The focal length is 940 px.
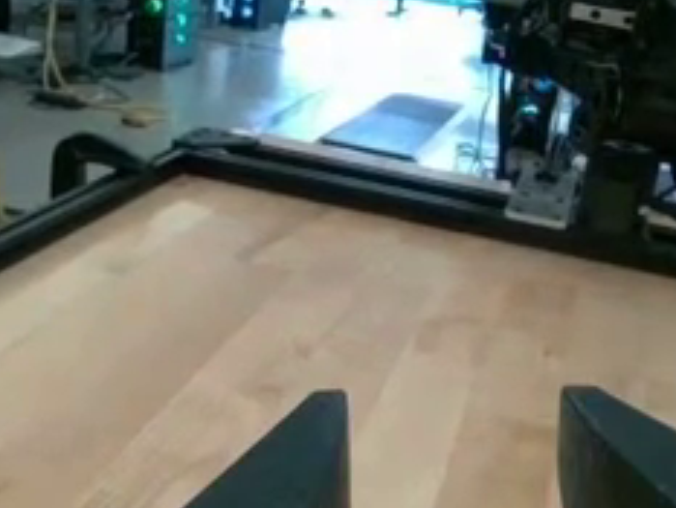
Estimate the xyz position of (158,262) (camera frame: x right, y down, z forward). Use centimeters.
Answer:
(-12.0, 0.6, 63.2)

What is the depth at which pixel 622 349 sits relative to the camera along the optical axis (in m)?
0.591

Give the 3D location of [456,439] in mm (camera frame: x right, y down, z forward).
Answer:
(60, 93, 469)

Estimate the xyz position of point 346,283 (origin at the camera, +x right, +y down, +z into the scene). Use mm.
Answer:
(6, 20, 639)

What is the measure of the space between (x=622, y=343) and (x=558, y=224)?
7.00 inches

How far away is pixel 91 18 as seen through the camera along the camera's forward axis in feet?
15.565

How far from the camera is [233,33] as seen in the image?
5294 millimetres

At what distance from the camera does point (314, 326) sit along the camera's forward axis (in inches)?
22.44

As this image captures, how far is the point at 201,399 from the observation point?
477 millimetres

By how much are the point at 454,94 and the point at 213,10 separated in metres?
1.440

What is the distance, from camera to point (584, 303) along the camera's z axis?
0.657m

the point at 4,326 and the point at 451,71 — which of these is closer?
the point at 4,326

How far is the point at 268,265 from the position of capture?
0.650 m

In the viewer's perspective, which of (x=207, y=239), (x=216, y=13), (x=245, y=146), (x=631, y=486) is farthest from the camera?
(x=216, y=13)

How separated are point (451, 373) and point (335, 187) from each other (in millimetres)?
301

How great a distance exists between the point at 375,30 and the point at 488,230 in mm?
4315

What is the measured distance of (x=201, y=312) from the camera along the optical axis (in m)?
0.568

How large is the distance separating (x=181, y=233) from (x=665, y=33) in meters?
0.358

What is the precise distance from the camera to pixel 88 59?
15.718 ft

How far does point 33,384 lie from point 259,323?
143mm

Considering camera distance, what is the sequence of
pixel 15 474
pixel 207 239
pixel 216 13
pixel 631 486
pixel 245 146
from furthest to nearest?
pixel 216 13 > pixel 245 146 > pixel 207 239 > pixel 15 474 > pixel 631 486

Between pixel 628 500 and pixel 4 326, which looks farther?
pixel 4 326

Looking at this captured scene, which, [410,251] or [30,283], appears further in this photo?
[410,251]
